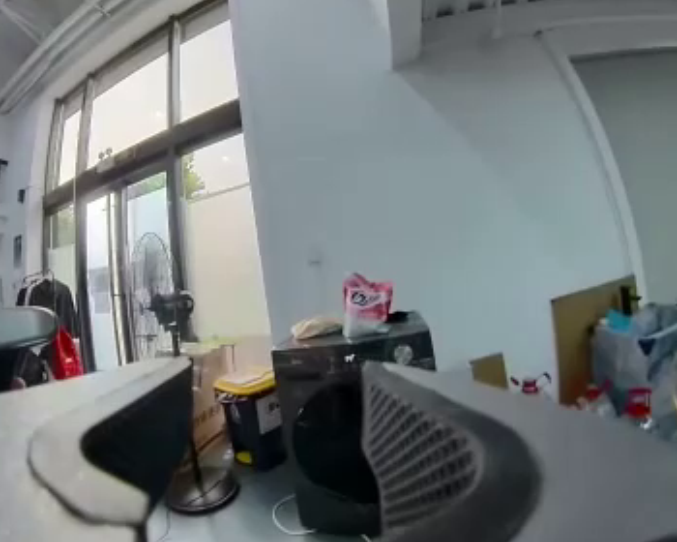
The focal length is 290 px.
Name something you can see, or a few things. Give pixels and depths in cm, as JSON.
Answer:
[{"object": "washing machine", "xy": [335, 455], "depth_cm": 106.9}]

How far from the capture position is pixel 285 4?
184.4cm

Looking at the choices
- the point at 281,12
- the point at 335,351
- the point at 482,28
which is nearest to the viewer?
the point at 335,351

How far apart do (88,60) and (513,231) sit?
5115 mm

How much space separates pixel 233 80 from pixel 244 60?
41.8 cm

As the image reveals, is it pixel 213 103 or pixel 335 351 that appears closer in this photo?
pixel 335 351

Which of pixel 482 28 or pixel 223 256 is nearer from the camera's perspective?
pixel 482 28

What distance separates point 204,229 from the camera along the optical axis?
2.347 m

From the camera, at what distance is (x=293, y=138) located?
1861 mm

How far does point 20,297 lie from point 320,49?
388.2 cm

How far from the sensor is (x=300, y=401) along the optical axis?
3.546 feet

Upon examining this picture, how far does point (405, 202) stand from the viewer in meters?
1.752

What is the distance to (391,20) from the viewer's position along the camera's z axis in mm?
1281

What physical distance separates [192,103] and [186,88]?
0.816 ft

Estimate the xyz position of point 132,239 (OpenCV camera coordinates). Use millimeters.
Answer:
(-2062, -269, 2489)

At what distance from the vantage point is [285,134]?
1.868 metres

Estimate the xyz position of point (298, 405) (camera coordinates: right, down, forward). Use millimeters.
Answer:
(-137, 513, 1082)

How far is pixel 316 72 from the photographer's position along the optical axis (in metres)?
1.821
